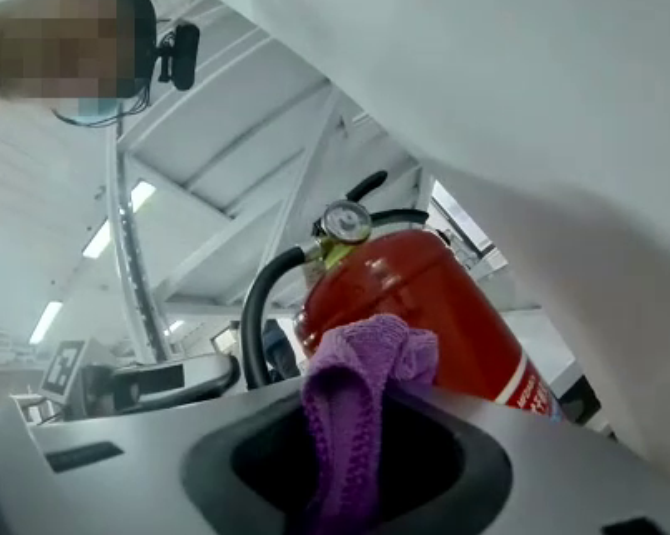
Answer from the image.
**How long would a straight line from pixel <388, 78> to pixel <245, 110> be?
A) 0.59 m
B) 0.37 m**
A

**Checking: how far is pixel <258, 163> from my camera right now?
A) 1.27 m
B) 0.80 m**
B

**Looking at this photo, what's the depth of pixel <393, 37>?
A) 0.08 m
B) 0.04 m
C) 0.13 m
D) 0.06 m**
C

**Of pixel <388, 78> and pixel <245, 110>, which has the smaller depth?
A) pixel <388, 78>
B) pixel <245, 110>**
A

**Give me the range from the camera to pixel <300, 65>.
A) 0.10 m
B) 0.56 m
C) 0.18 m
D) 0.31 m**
B

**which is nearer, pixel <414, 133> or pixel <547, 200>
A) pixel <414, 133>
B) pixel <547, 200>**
B

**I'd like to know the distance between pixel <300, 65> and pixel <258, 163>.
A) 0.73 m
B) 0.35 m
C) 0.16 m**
B

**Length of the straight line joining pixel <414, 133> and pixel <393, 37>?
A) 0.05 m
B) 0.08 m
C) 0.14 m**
B

